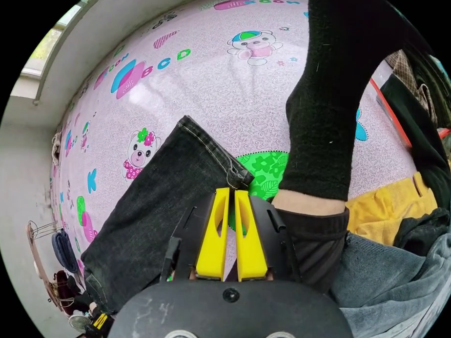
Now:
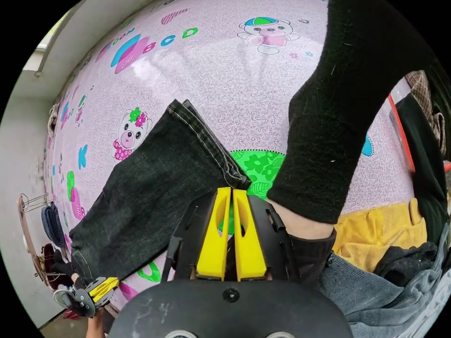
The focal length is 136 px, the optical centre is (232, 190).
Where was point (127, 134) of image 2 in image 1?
[137, 153]
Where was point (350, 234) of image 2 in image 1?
[362, 216]
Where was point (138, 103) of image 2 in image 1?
[145, 124]
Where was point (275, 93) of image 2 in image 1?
[269, 100]
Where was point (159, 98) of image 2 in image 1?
[164, 117]
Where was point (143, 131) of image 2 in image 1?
[152, 149]
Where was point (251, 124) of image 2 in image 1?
[253, 130]
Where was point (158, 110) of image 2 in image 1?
[165, 129]
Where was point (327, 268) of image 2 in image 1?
[347, 248]
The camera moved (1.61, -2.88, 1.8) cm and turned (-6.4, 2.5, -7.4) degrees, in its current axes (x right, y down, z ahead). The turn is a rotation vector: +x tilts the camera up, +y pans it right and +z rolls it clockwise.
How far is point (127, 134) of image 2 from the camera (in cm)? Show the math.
Same point in image 1: (137, 153)
Lens distortion: too large to triangulate
Depth ~ 33.8 cm
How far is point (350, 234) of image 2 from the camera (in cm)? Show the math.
Same point in image 1: (362, 216)
Lens distortion: too large to triangulate
Depth ~ 22.9 cm
